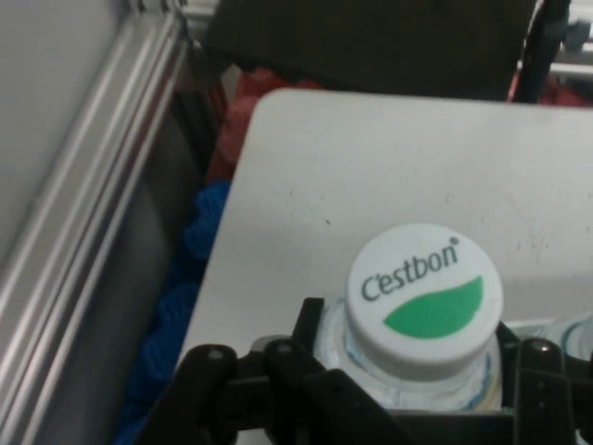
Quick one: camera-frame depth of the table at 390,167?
0.481 metres.
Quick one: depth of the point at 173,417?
0.107 metres.
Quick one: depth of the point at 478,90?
0.511 metres.
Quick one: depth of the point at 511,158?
0.471 metres.
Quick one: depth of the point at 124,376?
0.658 metres.
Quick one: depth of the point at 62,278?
0.469 metres.
